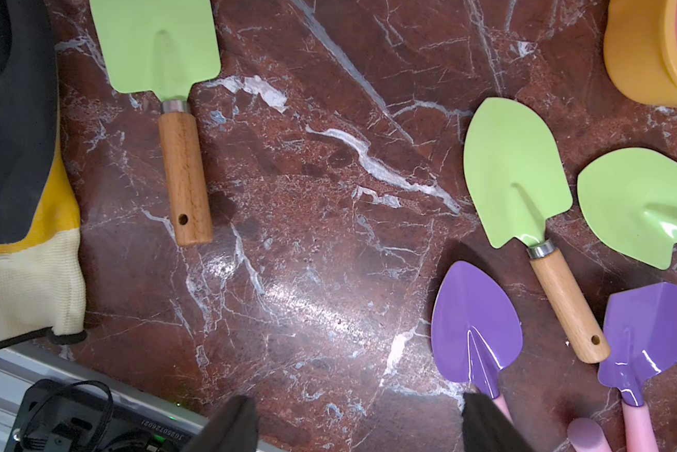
Seen from the wrist camera, the black box near (40, 419) is offset from the fingertips by 23.3 centimetres to the left.
In the end effector frame, the vertical misalignment between the approach axis and the black box near (40, 419) is 15.2 centimetres down.
